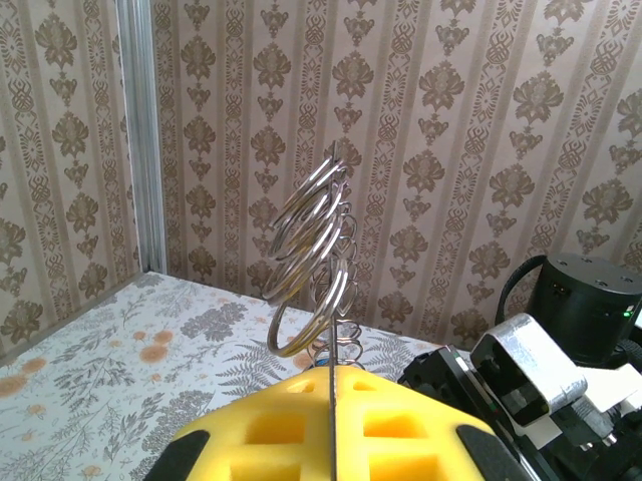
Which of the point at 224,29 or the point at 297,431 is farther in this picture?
the point at 224,29

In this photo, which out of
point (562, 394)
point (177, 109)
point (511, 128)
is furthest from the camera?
point (177, 109)

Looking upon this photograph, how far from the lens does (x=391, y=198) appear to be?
690 millimetres

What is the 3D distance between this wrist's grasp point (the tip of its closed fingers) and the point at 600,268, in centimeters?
24.4

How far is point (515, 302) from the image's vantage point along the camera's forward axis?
2.279 feet

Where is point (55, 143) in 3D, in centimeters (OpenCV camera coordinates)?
(-42.1, -15.3, 60.6)

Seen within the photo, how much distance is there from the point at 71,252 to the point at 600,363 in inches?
29.77

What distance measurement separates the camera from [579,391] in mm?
167

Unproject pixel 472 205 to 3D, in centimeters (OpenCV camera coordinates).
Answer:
(25.0, -5.9, 65.7)

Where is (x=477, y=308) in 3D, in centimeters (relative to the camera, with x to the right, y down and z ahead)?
(28.3, 12.4, 71.9)

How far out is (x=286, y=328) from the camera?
2.304 ft

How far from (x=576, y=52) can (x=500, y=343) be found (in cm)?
55.0

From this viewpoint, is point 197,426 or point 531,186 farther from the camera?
point 531,186

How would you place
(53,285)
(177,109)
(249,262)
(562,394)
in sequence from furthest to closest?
(249,262) → (177,109) → (53,285) → (562,394)

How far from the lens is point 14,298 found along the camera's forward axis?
0.592m

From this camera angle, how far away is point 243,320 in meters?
0.712

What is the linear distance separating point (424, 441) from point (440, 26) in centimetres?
64.3

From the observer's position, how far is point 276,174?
733mm

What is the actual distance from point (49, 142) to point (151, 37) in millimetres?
265

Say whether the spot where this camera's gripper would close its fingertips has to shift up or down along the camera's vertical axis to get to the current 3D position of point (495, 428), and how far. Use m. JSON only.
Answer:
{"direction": "down", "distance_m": 0.065}

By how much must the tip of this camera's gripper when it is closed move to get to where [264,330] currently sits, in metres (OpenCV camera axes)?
(-0.108, 0.123, 0.597)

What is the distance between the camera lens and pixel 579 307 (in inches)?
9.17

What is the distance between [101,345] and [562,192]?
0.768 meters

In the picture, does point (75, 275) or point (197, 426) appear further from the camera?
point (75, 275)

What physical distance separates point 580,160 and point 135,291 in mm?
810

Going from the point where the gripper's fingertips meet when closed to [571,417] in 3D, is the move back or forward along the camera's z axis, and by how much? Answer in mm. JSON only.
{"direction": "forward", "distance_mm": 77}

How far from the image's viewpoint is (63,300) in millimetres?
678
